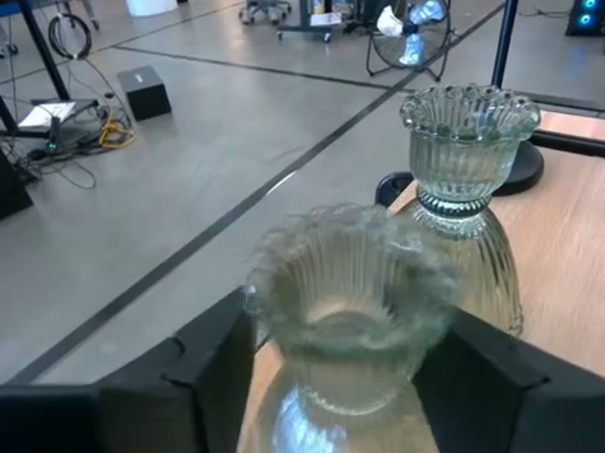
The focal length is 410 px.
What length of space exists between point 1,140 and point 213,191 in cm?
152.6

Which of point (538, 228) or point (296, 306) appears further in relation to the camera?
point (538, 228)

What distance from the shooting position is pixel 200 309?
1.493 m

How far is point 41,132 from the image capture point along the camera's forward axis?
2525 mm

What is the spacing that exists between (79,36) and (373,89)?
196.8 centimetres

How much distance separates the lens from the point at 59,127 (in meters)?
2.608

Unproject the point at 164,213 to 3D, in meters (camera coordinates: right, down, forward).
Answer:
(-0.667, -0.064, 1.978)

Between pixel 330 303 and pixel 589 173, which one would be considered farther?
pixel 589 173

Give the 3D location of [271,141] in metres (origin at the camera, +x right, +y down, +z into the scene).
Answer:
(-0.182, -0.499, 2.439)

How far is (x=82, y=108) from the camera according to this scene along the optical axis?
2780mm

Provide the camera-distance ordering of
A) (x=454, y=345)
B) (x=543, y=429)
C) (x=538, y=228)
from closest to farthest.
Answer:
(x=543, y=429) → (x=454, y=345) → (x=538, y=228)

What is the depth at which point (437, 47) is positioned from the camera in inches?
126.04

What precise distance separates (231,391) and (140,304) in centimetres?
159.6

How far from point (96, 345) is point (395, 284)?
5.113ft

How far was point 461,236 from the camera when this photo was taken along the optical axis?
14.2cm

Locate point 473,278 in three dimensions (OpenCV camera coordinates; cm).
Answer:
(5.9, 1.8, 14.4)

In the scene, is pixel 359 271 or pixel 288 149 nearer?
pixel 359 271

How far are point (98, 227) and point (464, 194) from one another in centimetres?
207.8

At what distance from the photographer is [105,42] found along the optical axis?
447.7cm

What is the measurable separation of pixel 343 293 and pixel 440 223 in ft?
0.206

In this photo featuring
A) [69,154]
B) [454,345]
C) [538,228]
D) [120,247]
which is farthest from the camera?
[69,154]

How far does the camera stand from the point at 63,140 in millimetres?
2594

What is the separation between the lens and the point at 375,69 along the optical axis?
3214 mm
